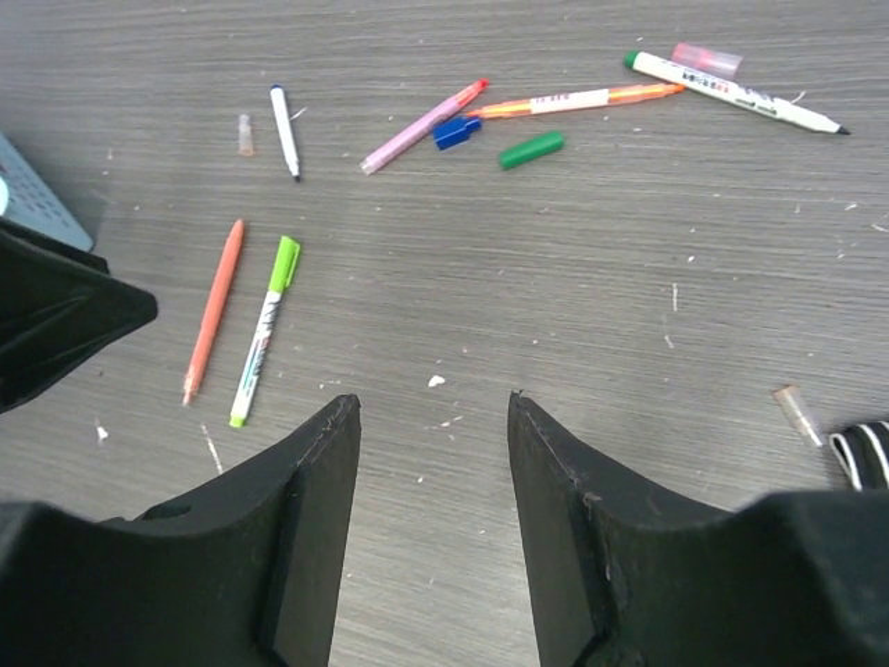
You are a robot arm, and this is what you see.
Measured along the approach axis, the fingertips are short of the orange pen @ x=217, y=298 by 202 mm.
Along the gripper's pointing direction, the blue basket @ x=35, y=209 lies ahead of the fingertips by 267 mm.
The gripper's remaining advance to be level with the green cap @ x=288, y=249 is 220 mm.
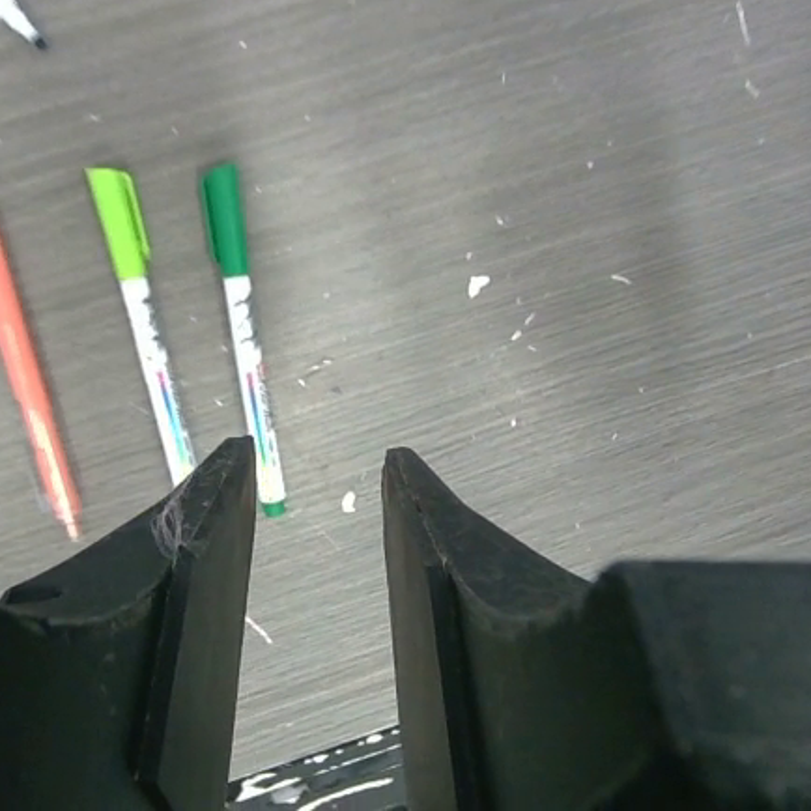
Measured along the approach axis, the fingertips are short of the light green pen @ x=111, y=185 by 135 mm.
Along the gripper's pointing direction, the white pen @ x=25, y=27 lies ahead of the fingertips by 170 mm.
